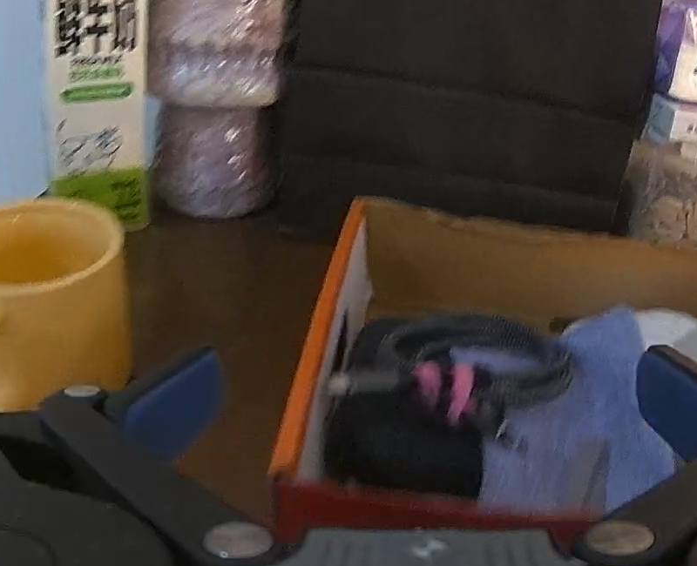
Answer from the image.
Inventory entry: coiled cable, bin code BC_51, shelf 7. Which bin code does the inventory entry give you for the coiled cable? BC_51
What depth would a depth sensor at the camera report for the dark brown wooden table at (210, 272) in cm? 43.6 cm.
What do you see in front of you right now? I see an open box holding a coiled dark cable, a black item and a blue cloth, with a yellow mug, a carton and some clear-wrapped packages around it on a dark brown table.
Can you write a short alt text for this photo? A gripper faces an open box of odds and ends on a dark table, with a mug off to the left.
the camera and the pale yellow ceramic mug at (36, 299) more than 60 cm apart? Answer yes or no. No.
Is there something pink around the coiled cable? Yes, there is a pink band or tie around it.
